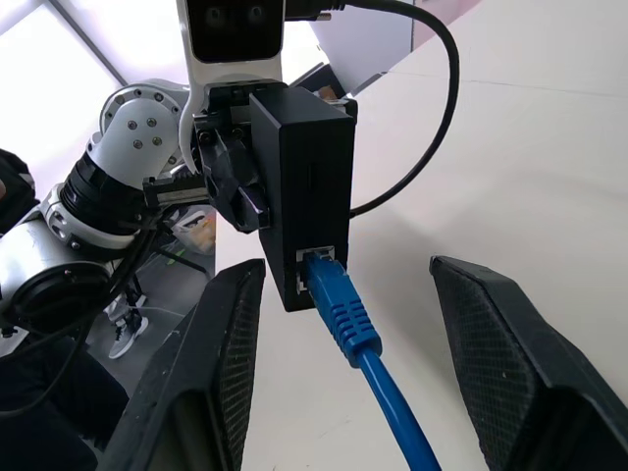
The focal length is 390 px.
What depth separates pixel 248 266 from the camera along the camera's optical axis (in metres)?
0.106

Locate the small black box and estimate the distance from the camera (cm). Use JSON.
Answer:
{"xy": [303, 191], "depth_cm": 10.7}

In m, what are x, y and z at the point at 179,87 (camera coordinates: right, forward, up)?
(-0.075, 0.223, 0.086)

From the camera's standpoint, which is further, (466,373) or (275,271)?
(275,271)

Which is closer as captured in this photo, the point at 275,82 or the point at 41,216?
the point at 275,82

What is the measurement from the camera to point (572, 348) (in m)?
0.063

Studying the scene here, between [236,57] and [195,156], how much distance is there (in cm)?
5.1

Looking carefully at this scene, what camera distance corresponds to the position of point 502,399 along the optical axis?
66 millimetres

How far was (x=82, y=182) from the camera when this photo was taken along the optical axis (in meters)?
0.235

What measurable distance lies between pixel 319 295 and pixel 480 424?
5.1 cm

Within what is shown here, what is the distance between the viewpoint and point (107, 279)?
273 mm

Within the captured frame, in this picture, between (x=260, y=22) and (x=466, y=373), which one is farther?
(x=260, y=22)

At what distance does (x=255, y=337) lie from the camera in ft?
0.326

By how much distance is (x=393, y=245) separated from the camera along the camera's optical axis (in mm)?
300

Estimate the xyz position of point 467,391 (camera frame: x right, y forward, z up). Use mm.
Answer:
(33, 81, -33)

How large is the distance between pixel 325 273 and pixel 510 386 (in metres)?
0.061

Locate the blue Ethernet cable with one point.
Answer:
(345, 315)

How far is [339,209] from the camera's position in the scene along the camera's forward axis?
0.112 meters

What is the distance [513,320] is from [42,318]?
284 millimetres
